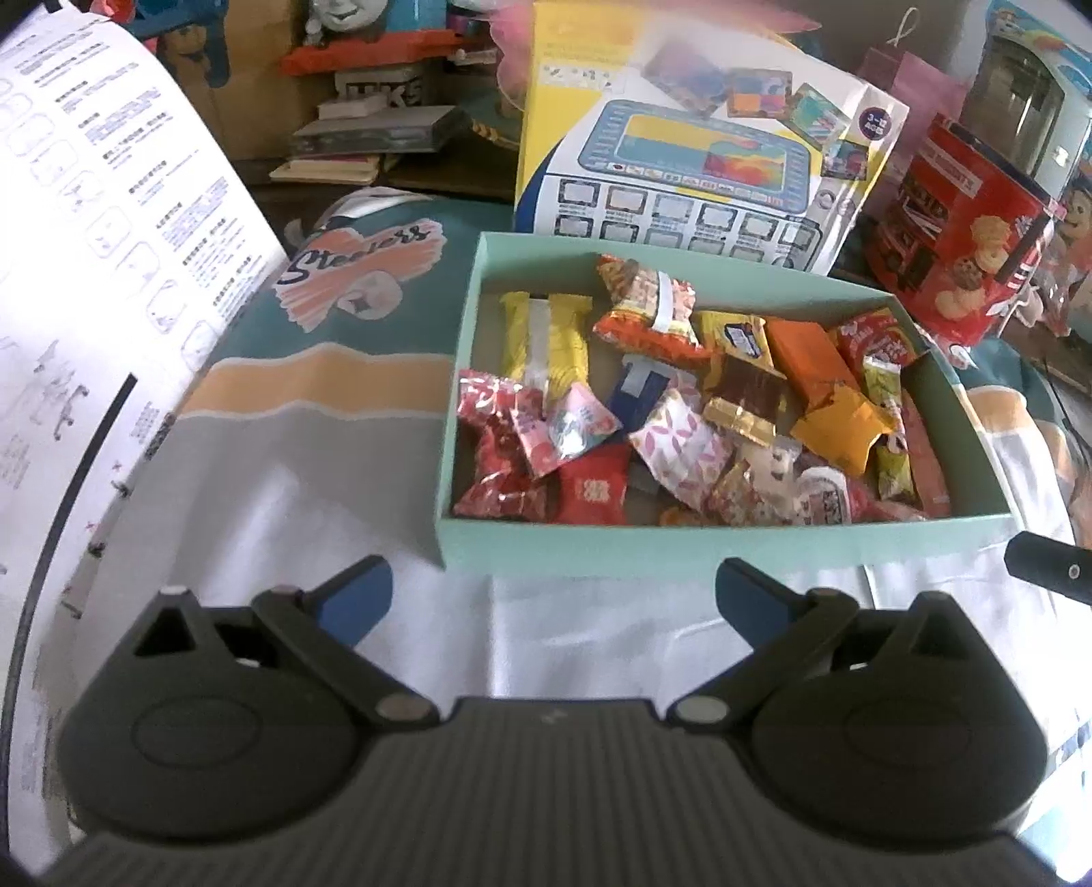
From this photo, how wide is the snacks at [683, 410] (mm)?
approximately 57 mm
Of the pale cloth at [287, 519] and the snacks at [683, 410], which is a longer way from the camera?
the snacks
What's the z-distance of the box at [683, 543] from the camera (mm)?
approximately 230 mm
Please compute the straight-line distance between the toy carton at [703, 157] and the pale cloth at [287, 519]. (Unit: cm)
approximately 40.2 cm
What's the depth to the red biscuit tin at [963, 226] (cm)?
approximately 35.2 cm
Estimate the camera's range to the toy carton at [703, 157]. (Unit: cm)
approximately 35.7 cm
